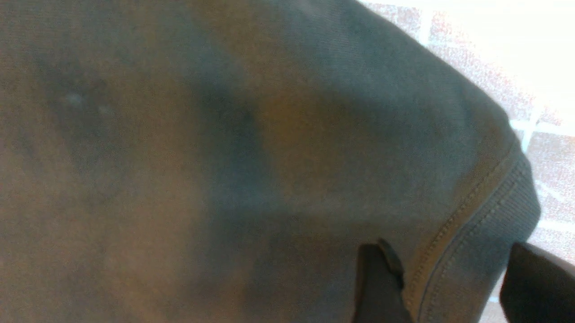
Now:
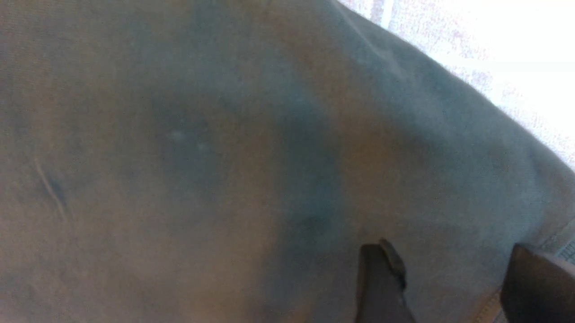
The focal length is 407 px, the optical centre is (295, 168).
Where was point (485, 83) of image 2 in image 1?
[412, 22]
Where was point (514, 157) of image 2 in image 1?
[444, 98]
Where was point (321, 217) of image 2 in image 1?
[251, 179]
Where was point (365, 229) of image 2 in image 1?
[298, 187]
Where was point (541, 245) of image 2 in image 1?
[476, 187]
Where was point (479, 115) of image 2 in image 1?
[405, 55]
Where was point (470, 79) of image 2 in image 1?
[395, 18]
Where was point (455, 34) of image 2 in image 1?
out of view
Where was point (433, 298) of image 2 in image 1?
hidden
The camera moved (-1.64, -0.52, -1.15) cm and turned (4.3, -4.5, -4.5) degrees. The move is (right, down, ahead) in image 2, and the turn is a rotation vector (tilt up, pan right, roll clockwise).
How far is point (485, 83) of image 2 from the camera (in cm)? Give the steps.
In image 1: (412, 22)
Lens distortion: small
With the camera's turn undone = (412, 22) rotated by (-4.3, 4.5, 4.5) degrees = (454, 63)
Disparity in x = 454 - 485 = -31 px
Pixels from centre = 454 - 295 = 159 px
Depth = (focal length * move right - pixels from centre * move ahead) / disparity = (407 * (-1.64) - 159 * (-1.15)) / (-31) = (-667.48 - (-182.85)) / (-31) = -484.63 / (-31) = 15.6 cm
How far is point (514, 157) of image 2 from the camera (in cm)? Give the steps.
In image 1: (444, 98)
Lens distortion: small
With the camera's turn undone = (444, 98) rotated by (-4.3, 4.5, 4.5) degrees = (484, 141)
Disparity in x = 484 - 514 = -30 px
Pixels from centre = 484 - 295 = 189 px
Depth = (focal length * move right - pixels from centre * move ahead) / disparity = (407 * (-1.64) - 189 * (-1.15)) / (-30) = (-667.48 - (-217.35)) / (-30) = -450.13 / (-30) = 15.0 cm
